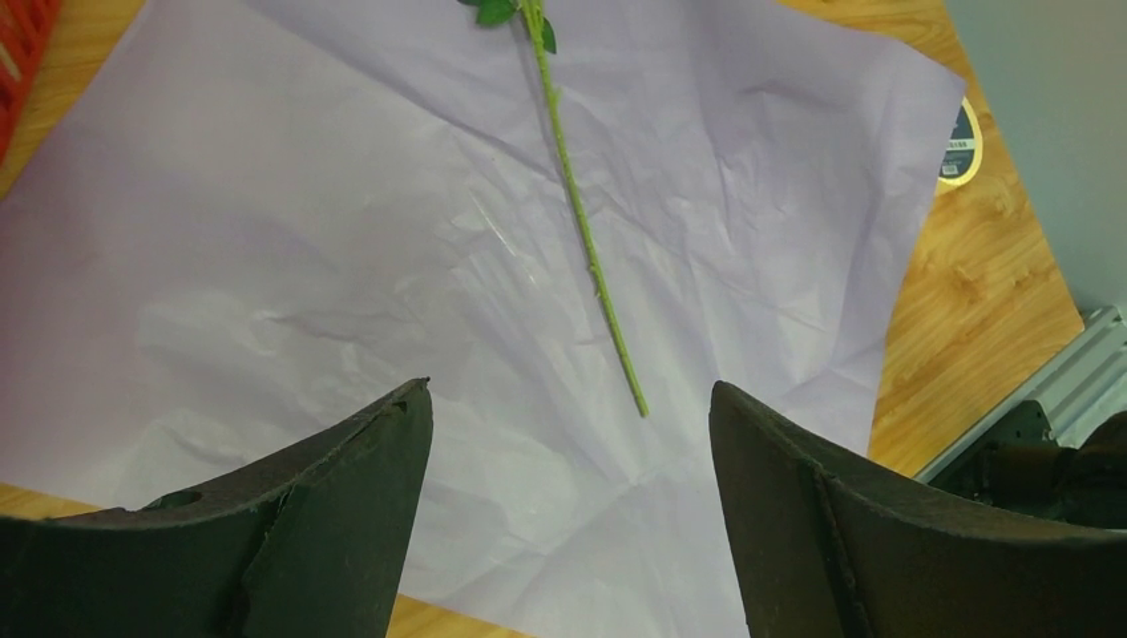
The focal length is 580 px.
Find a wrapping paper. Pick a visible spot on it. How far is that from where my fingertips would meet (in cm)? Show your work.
Where the fingertips would meet: pixel (568, 391), depth ~ 14.9 cm
Wrapping paper: pixel (291, 239), depth ~ 31.8 cm
Forward = object depth - fingertip depth = 31.8 - 14.9 = 16.9 cm
Right of the fingertips ~ -15.6 cm
Down from the fingertips ~ -6.4 cm
Total distance = sqrt(forward**2 + right**2 + down**2) = sqrt(16.9**2 + (-15.6)**2 + (-6.4)**2) = 23.9 cm
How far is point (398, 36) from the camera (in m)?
0.365
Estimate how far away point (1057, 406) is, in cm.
57.6
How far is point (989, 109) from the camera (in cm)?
65.6
